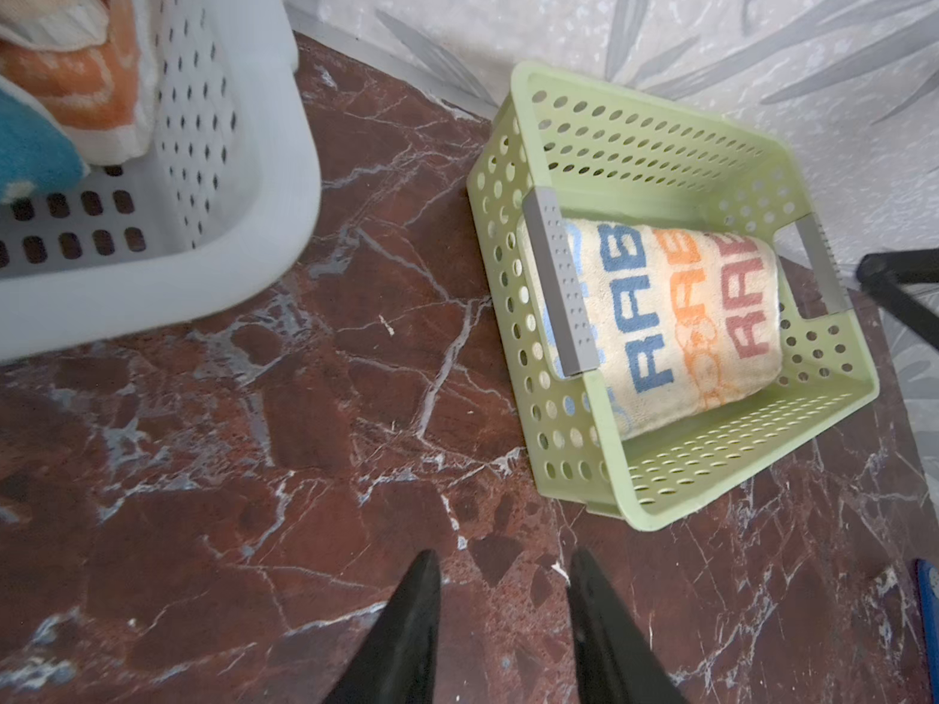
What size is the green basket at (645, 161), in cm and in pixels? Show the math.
True size ~ 21.2 cm
Edges: (627, 89), (721, 494)
Apparent size = sqrt((721 - 627)**2 + (494 - 89)**2) = 416 px
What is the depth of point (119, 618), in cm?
14.1
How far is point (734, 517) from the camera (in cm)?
31.8
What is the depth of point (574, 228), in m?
0.26
